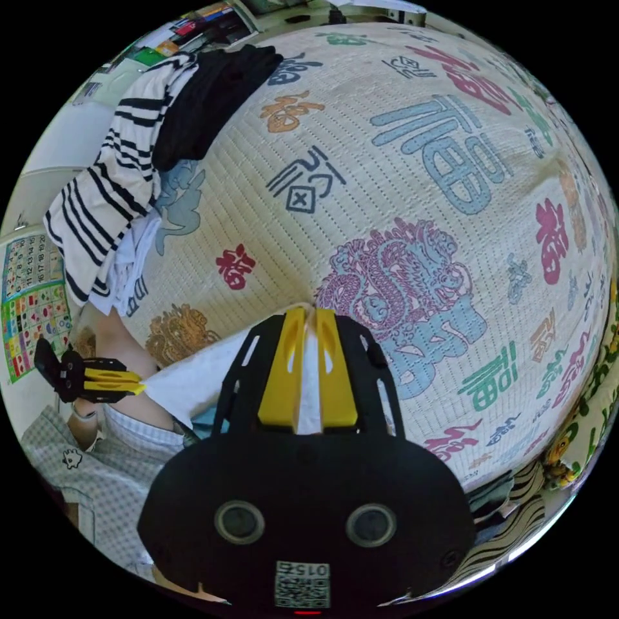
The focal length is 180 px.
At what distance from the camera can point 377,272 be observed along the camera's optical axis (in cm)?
14.7

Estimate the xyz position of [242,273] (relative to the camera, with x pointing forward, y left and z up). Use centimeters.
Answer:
(17.2, 6.8, 4.2)

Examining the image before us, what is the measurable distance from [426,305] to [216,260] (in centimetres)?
21.4

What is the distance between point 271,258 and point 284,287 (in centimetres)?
3.0

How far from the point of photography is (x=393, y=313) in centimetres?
15.4

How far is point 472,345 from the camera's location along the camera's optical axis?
0.14m

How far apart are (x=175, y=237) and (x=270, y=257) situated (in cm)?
14.0

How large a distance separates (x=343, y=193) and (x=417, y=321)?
0.13m

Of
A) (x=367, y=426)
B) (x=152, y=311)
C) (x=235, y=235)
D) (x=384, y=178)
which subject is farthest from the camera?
(x=152, y=311)

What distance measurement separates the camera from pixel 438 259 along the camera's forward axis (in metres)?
0.13

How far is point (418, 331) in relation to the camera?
0.15 meters

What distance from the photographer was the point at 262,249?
161 mm

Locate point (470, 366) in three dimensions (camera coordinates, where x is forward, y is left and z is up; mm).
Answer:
(149, -176, -57)

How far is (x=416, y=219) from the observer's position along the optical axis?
0.13 m

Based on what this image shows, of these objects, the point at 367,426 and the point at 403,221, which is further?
the point at 403,221

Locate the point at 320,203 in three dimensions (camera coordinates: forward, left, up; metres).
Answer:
(0.139, -0.008, 0.096)

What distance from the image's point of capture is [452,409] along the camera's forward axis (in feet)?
0.54

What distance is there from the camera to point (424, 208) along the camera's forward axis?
123 millimetres

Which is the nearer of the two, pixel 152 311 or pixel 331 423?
pixel 331 423

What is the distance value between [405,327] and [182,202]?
0.940ft

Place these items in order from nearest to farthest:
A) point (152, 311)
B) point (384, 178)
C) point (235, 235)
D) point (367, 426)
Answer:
point (367, 426), point (384, 178), point (235, 235), point (152, 311)

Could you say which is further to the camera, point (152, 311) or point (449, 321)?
point (152, 311)

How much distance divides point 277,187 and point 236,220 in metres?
0.05
